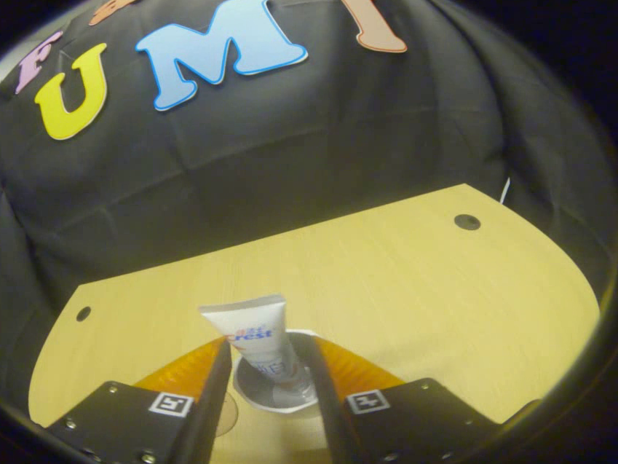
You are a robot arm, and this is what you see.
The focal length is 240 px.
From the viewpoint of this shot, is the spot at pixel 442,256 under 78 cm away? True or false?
True.
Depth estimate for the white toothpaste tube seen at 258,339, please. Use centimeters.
10.7 cm or so.
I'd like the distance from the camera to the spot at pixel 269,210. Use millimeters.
Roughly 541 mm from the viewpoint.
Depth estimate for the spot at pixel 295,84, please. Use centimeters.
About 40.0 cm.
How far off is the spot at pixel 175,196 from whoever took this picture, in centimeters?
The camera is 47.6 cm from the spot at pixel 175,196.
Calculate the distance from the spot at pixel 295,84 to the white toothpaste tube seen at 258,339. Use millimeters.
That's roughly 506 mm.
